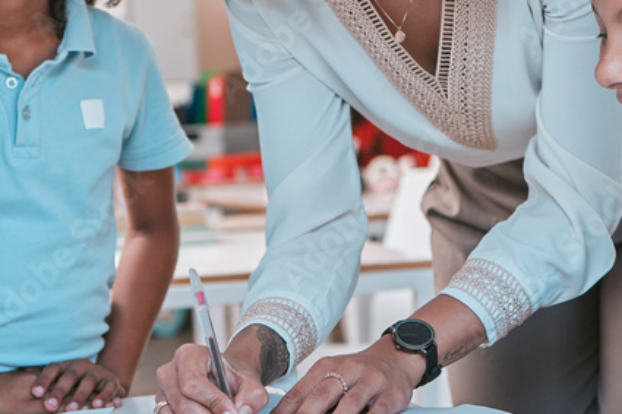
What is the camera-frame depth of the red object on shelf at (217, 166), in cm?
436.3
